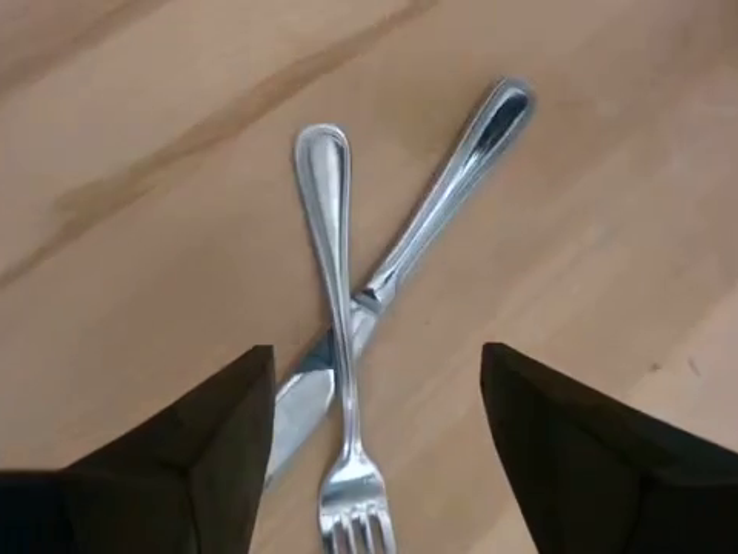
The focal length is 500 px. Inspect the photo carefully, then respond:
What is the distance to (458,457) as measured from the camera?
20.1cm

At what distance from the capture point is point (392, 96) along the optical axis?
189 millimetres

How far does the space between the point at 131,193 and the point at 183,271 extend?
30mm

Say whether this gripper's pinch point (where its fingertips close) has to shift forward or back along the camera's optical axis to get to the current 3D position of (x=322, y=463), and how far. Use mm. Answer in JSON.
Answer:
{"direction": "forward", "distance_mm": 71}

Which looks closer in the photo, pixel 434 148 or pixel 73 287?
pixel 73 287

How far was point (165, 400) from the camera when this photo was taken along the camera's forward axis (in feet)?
0.53

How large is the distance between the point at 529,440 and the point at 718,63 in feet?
0.82

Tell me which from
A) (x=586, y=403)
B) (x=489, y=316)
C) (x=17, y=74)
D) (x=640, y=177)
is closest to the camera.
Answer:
(x=586, y=403)

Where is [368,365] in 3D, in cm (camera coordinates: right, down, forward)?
(-0.1, 3.3, 18.7)

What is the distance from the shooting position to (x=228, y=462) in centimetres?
6.8

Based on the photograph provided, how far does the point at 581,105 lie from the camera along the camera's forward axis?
0.22 meters

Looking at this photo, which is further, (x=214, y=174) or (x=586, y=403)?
(x=214, y=174)

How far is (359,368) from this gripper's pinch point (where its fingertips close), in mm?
78

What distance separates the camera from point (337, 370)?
18.0cm

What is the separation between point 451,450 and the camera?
0.20 metres

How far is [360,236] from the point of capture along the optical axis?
18.5 centimetres

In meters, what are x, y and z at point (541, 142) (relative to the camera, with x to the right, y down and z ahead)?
(0.071, -0.056, 0.213)

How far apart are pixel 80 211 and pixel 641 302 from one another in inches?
9.19

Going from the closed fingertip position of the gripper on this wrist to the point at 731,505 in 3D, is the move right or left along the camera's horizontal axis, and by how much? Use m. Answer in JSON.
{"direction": "right", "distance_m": 0.033}

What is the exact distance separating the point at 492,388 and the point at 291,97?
0.417 ft

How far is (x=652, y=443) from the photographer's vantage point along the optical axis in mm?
70

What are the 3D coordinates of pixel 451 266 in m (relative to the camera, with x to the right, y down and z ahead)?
(0.032, -0.004, 0.199)

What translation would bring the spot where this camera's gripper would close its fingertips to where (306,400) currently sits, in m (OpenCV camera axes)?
(-0.024, 0.026, 0.068)

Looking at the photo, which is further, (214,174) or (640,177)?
(640,177)

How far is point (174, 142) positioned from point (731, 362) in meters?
0.27

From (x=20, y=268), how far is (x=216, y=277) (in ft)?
0.20

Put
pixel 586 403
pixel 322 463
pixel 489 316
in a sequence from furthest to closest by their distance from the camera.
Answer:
pixel 489 316, pixel 322 463, pixel 586 403
